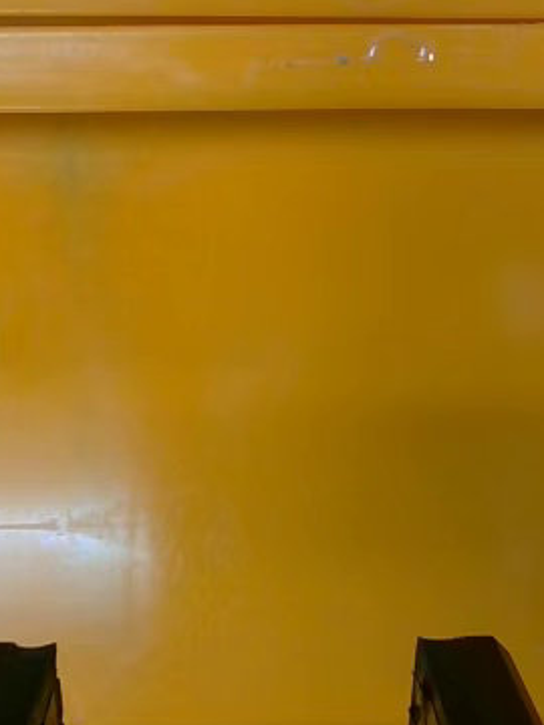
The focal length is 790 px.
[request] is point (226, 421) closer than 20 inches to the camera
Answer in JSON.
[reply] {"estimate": true}
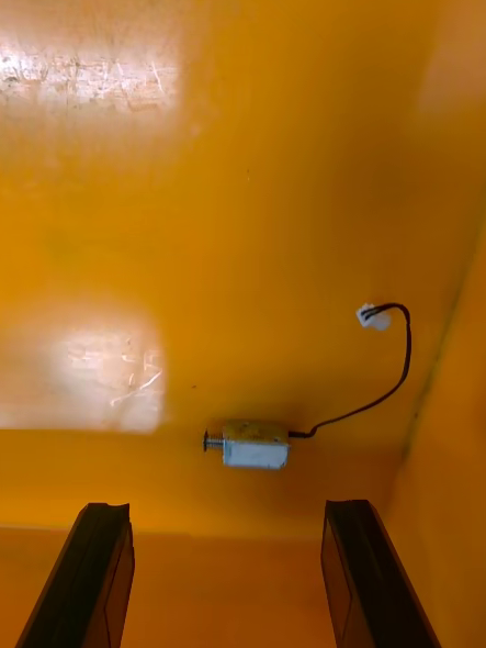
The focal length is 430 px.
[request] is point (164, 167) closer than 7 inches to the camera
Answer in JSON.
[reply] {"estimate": true}
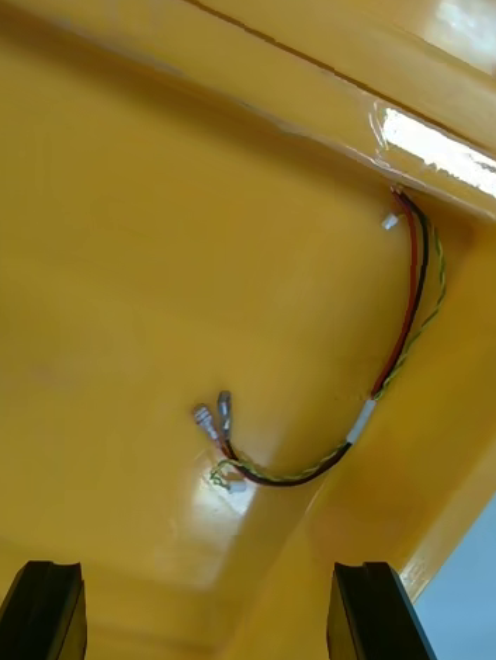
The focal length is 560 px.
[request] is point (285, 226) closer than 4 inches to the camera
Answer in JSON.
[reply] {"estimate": false}
